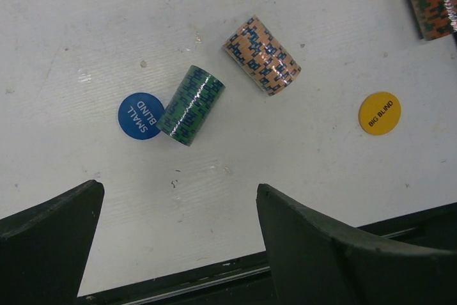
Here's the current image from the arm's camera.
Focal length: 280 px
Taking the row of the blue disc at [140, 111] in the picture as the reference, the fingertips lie below it.
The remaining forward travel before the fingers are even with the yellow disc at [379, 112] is 0.154 m.
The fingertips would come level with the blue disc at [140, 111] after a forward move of 0.136 m.
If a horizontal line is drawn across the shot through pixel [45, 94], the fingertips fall below it.
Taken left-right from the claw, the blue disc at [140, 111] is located 0.045 m to the left.
